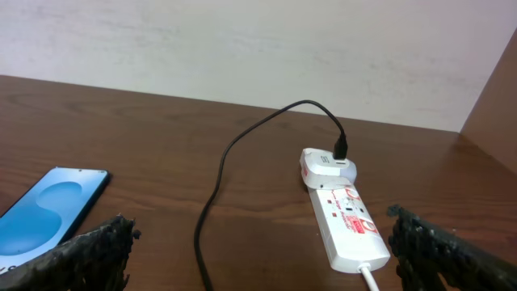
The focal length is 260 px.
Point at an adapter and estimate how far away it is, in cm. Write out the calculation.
Pixel: (328, 165)
Endpoints: (319, 226), (366, 209)
Apparent size = √((366 - 319)² + (226 - 209)²) = 50 px
Physical size ≈ 6.0 cm
Depth = focal length × physical size / apparent size = 260 × 6.0 / 50 = 31.2 cm
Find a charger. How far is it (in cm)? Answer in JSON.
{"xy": [218, 186], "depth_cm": 35.1}
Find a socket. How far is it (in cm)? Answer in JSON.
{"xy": [347, 226], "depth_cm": 28.4}
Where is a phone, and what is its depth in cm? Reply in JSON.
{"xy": [48, 205], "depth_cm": 28.1}
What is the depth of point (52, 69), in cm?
55.7
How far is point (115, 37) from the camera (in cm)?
52.5
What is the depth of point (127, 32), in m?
0.521
